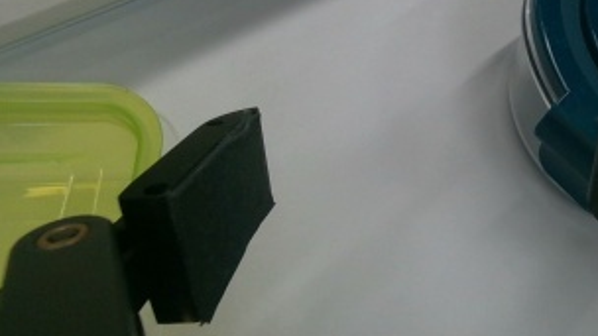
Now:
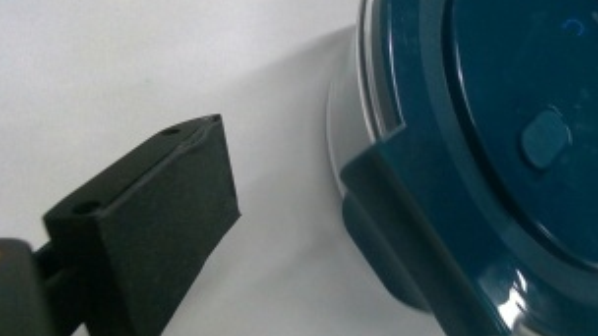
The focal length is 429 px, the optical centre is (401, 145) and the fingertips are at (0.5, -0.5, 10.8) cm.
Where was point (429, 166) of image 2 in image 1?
[591, 112]
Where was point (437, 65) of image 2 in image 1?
[583, 51]
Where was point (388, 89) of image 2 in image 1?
[553, 72]
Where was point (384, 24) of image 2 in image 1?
[541, 34]
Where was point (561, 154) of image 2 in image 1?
out of view
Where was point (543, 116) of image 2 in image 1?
out of view
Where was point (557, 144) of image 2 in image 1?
out of view
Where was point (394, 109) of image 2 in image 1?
[559, 83]
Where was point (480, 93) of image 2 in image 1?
out of view
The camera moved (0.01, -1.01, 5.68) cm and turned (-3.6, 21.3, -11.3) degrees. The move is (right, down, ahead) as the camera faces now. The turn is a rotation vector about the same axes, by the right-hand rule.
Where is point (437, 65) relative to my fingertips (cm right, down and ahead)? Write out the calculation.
Same point in image 1: (583, 51)
Lens distortion: too large to triangulate
Depth by eye ≈ 11.3 cm
Right of the camera = (x − centre x) × depth / focal length = (437 − 401) × 11.3 / 429 = 0.9 cm
Down from the camera = (y − centre y) × depth / focal length = (65 − 145) × 11.3 / 429 = -2.1 cm
From the fingertips = (right, down, depth) − fingertips = (0.9, -2.1, 11.3) − (0.5, -0.5, 10.8) = (0.4, -1.6, 0.5) cm
Would closing now pinch that exact spot? maybe
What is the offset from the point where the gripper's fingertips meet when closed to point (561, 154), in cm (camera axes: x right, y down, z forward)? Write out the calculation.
Same point in image 1: out of view, so can't triangulate
Depth by eye ≈ 12.9 cm
Right of the camera = (x − centre x) × depth / focal length = (561 − 401) × 12.9 / 429 = 4.8 cm
Down from the camera = (y − centre y) × depth / focal length = (154 − 145) × 12.9 / 429 = 0.3 cm
From the fingertips = (right, down, depth) − fingertips = (4.8, 0.3, 12.9) − (0.5, -0.5, 10.8) = (4.3, 0.8, 2.1) cm
Would closing now pinch that exact spot? no
